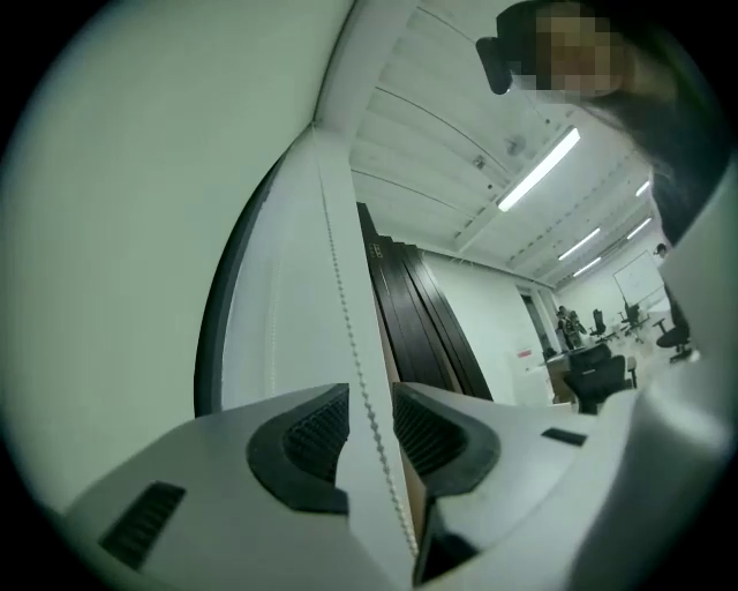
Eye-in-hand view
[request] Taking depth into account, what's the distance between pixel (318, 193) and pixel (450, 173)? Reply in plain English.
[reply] As the crow flies, pixel (318, 193) to pixel (450, 173) is 6.3 ft.
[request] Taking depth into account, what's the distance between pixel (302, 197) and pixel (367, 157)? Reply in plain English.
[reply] As the crow flies, pixel (302, 197) to pixel (367, 157) is 4.8 ft.
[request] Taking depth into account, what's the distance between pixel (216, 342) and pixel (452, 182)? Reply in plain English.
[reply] As the crow flies, pixel (216, 342) to pixel (452, 182) is 7.9 ft.
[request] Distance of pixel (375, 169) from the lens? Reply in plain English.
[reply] In this image, the depth of pixel (375, 169) is roughly 5.0 ft.
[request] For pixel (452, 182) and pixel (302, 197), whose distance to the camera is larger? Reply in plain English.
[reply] Between pixel (302, 197) and pixel (452, 182), the one that lies farther from the camera is pixel (452, 182).
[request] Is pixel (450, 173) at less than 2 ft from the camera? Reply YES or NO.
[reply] NO
